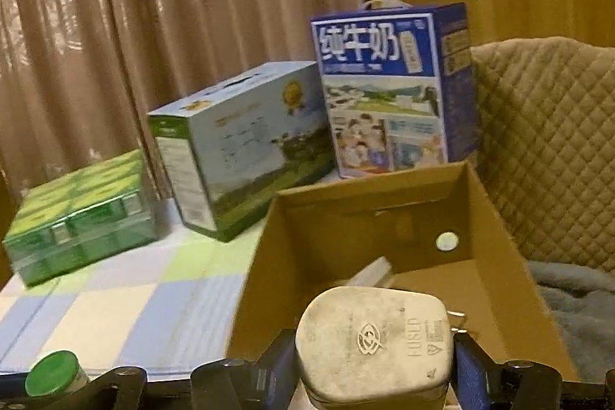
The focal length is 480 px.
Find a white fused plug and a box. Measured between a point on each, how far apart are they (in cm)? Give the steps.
White fused plug: at (372, 358), depth ≈ 12.8 cm
Box: at (494, 227), depth ≈ 41.5 cm
Offset across the image ≈ 11.1 cm
Depth offset = 41.5 − 12.8 = 28.7 cm
Straight-line distance = √(offset across the image² + depth offset²) = √(11.1² + 28.7²) = 30.8 cm
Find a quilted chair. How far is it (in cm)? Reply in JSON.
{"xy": [568, 144], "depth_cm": 78.3}
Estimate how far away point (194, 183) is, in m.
0.66
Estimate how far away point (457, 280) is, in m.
0.55
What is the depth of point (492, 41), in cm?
75.5
